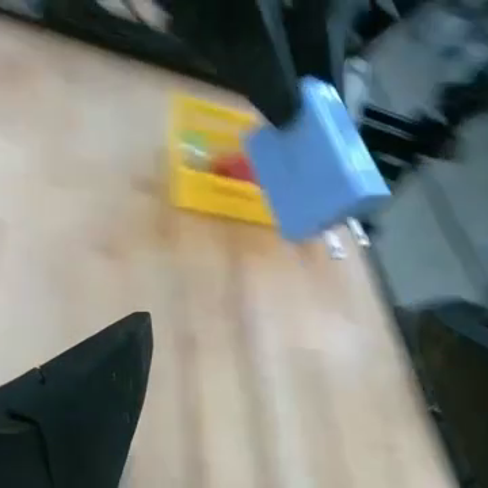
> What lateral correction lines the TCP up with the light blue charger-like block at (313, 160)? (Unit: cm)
Right 1.9 cm.
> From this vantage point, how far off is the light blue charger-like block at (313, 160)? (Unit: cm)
About 17.8 cm.
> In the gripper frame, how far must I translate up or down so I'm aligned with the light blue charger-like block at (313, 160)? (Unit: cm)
Up 2.8 cm.
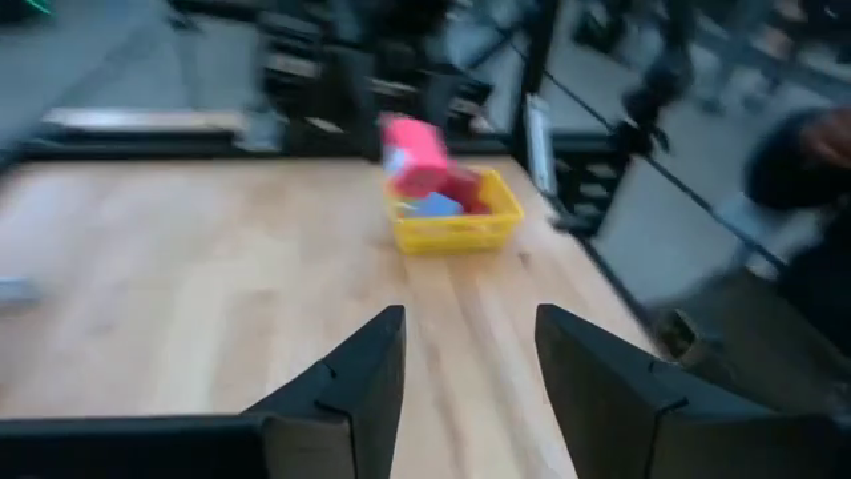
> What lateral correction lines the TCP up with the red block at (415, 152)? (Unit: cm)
Left 2.0 cm.
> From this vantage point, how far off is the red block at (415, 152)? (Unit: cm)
About 27.9 cm.
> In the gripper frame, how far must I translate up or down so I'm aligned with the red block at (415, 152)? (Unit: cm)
Up 1.6 cm.
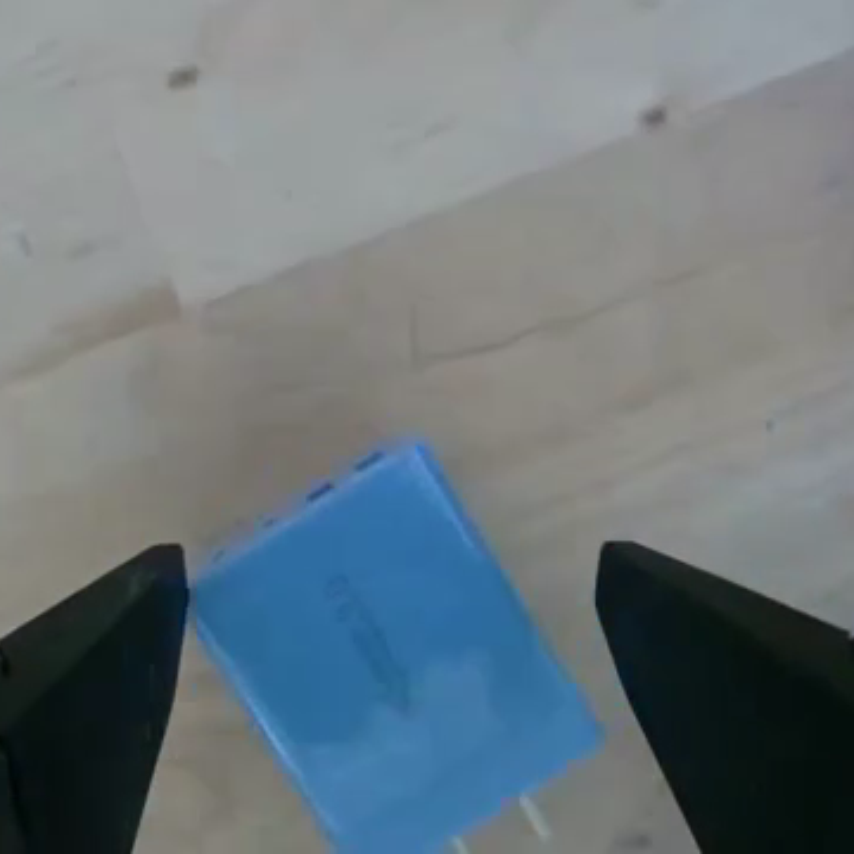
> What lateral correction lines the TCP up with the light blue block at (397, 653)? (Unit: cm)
Right 0.1 cm.
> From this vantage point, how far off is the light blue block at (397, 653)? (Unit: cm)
About 10.6 cm.
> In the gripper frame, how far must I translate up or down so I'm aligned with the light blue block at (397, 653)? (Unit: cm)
Down 0.9 cm.
